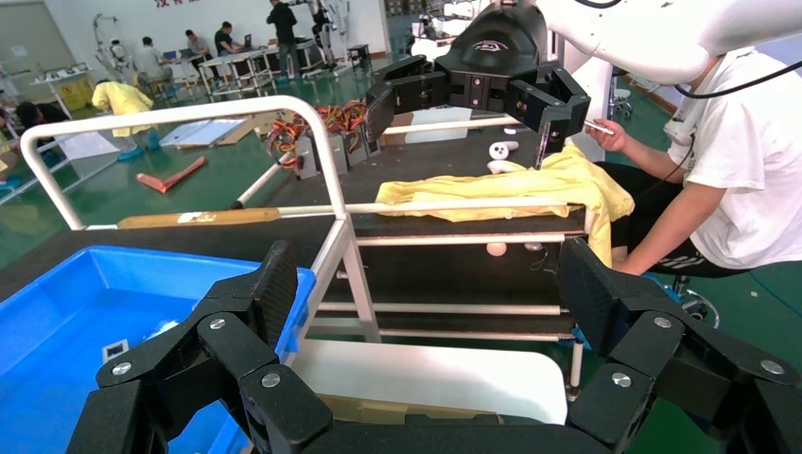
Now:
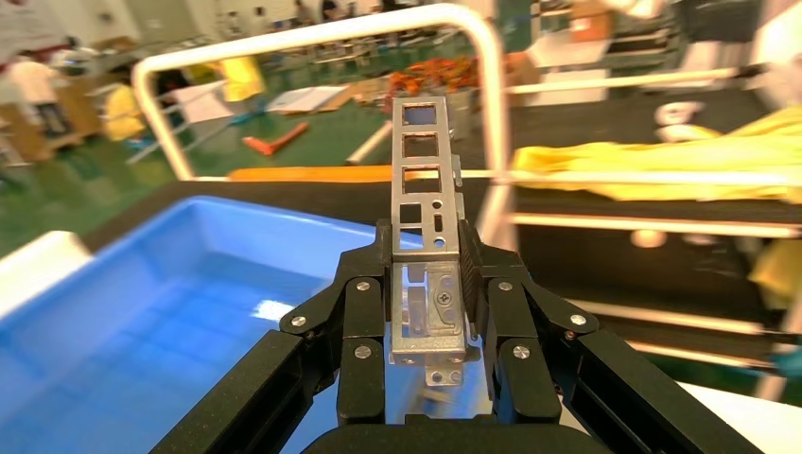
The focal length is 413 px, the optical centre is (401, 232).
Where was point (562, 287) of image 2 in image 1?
[432, 294]
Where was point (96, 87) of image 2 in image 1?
out of view
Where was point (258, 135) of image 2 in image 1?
[151, 172]
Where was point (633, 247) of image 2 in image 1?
[489, 256]
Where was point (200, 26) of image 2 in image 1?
[78, 55]
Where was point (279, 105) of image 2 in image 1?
[174, 139]
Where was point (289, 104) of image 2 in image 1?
[185, 138]
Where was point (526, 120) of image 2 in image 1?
[395, 157]
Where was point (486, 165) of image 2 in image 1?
[357, 198]
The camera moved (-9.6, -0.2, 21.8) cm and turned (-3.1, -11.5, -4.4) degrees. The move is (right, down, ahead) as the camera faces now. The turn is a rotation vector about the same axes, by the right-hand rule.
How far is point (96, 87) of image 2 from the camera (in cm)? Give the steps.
Same point in image 1: out of view, so can't triangulate
Depth by eye ≈ 500.0 cm
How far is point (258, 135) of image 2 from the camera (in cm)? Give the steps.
Same point in image 1: (151, 172)
Lens distortion: small
Without the rotation = (151, 172) rotated by (3.1, 11.5, 4.4) degrees = (257, 141)
Shift in y = 141 - 135 = 6 px, too small to triangulate
Depth by eye ≈ 433.2 cm
